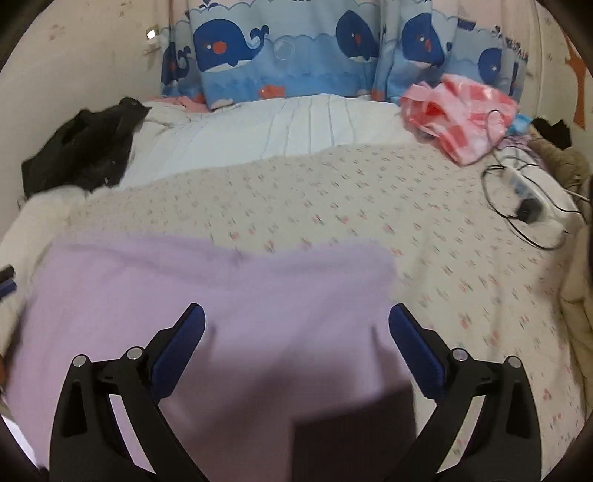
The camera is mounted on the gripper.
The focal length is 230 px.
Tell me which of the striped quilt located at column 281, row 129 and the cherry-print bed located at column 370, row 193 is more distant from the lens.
The striped quilt.
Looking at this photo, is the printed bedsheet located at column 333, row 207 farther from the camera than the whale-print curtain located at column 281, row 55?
No.
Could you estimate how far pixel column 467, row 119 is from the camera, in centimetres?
Roughly 40.4 cm.
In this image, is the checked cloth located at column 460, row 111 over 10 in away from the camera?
Yes.
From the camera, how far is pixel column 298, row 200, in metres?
Roughly 0.357 m.
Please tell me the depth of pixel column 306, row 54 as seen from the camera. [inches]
Roughly 24.1 in.
